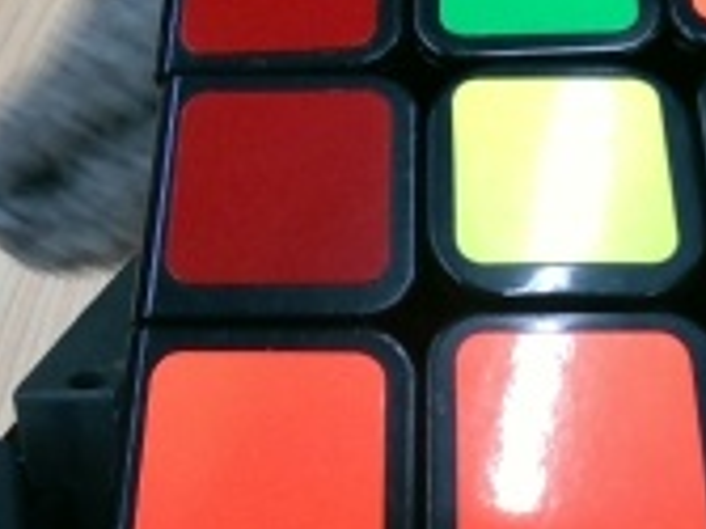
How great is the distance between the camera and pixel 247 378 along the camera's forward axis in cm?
7.1

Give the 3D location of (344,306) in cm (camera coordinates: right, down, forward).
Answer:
(0.0, 0.3, 7.3)

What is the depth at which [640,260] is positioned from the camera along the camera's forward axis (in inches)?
2.83

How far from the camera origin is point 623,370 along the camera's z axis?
0.068 meters

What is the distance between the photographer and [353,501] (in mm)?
66

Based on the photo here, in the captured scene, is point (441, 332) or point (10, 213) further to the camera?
point (10, 213)

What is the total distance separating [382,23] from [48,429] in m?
0.045

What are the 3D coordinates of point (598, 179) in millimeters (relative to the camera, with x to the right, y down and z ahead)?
(21, -7, 75)

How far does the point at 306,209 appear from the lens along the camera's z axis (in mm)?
77

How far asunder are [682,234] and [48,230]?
0.299ft

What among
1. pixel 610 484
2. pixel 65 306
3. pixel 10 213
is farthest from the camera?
pixel 65 306

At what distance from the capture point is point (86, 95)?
124 mm

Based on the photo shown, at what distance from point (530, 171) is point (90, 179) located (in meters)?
0.071

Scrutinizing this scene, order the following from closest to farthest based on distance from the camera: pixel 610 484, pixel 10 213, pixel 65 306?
pixel 610 484, pixel 10 213, pixel 65 306

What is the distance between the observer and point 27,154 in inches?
5.10

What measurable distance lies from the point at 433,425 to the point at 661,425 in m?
0.017

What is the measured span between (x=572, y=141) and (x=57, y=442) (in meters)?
0.050

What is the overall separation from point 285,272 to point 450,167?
0.054 ft

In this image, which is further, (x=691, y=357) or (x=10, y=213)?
(x=10, y=213)

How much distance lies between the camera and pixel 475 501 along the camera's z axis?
0.212ft

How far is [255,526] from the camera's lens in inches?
2.62

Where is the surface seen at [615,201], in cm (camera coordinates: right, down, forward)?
(2.2, -0.5, 7.4)

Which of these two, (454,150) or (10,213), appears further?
(10,213)
